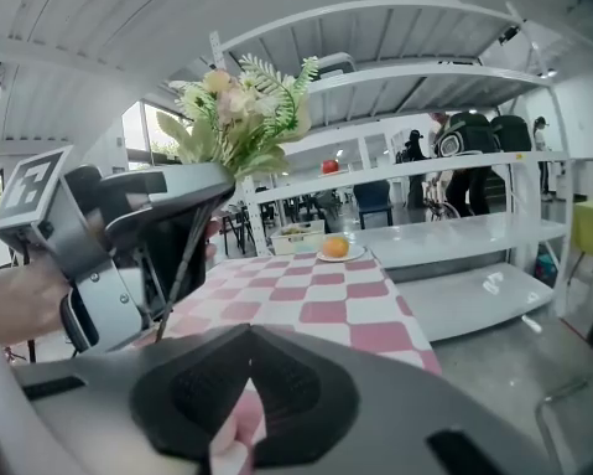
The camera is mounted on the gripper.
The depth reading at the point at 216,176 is 13.0 cm.
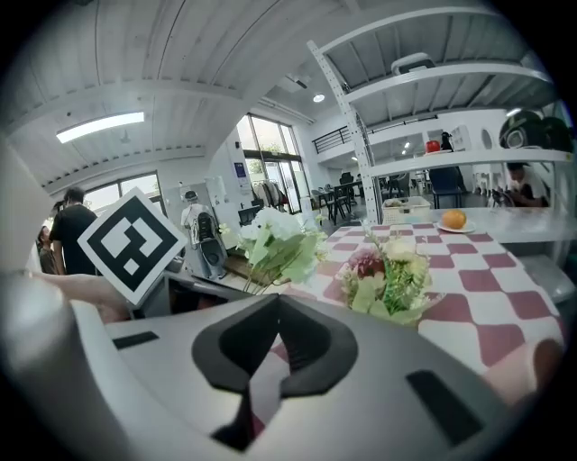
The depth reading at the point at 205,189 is 283.4 cm.
